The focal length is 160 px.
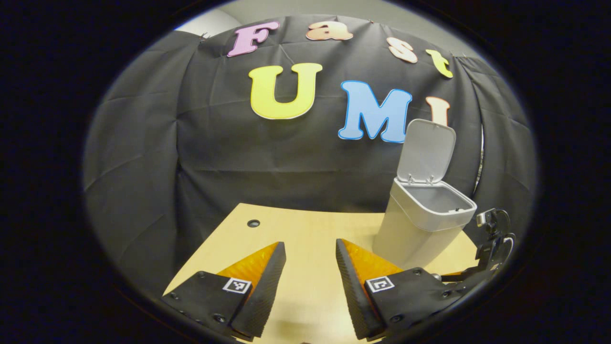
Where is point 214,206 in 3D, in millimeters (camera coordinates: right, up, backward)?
(-588, -212, -829)

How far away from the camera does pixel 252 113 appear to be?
638mm

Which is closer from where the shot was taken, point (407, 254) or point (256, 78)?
point (407, 254)

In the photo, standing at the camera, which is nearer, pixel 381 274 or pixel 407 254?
pixel 381 274

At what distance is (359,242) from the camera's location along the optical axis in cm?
55.4

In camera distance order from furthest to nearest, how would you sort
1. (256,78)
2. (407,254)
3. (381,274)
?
(256,78) > (407,254) > (381,274)

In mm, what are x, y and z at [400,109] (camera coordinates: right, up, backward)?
(465, 379, -581)

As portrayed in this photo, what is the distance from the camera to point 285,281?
1.268 feet

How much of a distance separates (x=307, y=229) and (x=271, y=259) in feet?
1.871

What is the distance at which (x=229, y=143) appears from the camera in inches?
27.09

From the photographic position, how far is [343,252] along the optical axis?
0.113m

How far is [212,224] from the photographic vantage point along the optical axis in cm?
88.1

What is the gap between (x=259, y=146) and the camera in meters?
0.698

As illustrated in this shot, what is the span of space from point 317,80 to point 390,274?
0.771 m

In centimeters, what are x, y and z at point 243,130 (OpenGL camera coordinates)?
(-30.8, 25.4, -66.7)

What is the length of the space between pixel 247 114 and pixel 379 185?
2.582 ft

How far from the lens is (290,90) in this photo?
602 mm

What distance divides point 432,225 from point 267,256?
31.6 centimetres

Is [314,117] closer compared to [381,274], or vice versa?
[381,274]

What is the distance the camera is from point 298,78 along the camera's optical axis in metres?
0.579

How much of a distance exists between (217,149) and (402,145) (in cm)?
96.9

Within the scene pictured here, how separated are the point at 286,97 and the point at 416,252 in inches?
32.02

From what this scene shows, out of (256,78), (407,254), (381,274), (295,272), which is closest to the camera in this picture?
(381,274)
